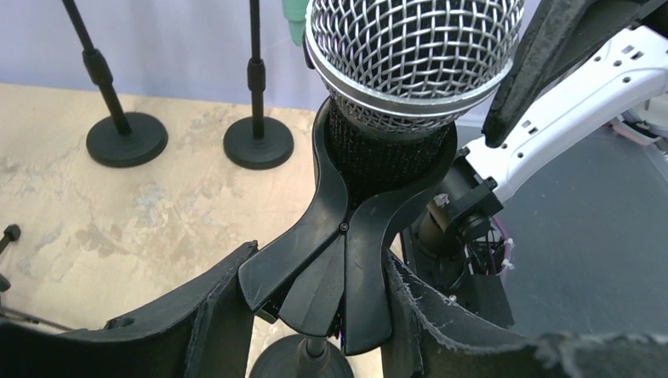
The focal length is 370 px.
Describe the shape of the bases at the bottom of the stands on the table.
The bases are round and flat, like discs.
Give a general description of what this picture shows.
A microphone with a mesh head sits in a black holder between dark gripper fingers, with stands on a worn tabletop and a white robot arm behind.
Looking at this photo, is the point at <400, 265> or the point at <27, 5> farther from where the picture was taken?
The point at <27, 5>
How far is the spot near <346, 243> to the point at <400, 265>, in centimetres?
2.0cm
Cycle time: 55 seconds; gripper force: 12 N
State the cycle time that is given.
The cycle time is 55 seconds.
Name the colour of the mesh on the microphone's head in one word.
Silver
